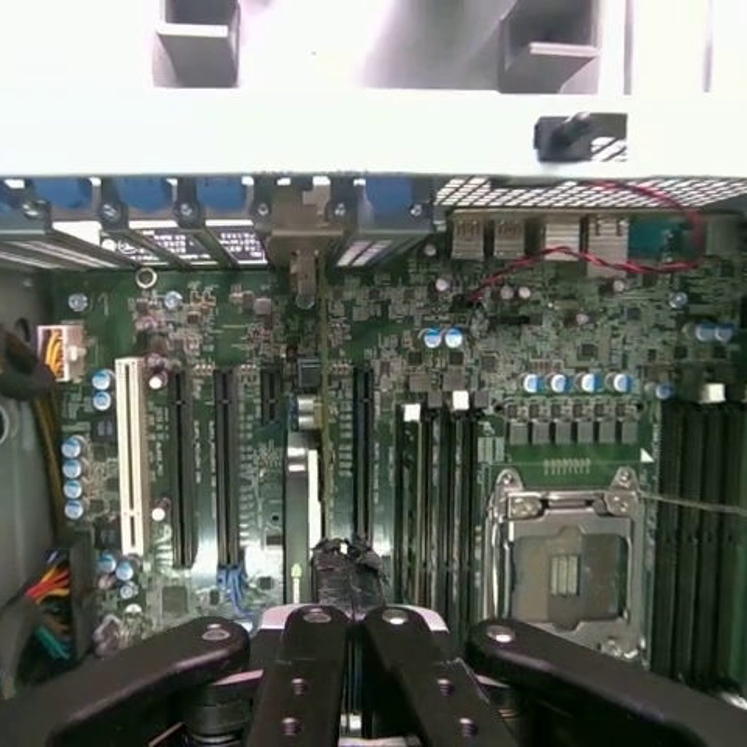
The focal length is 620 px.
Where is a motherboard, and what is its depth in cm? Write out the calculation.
Location: (442, 419)
Endpoints: (64, 435), (663, 445)
Apparent size = √((663 − 64)² + (445 − 435)²) = 599 px
Real size ≈ 27.5 cm
Depth = focal length × real size / apparent size = 620 × 27.5 / 599 = 28.5 cm
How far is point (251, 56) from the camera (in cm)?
27.8
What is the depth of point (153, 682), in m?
0.09
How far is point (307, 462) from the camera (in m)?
0.22
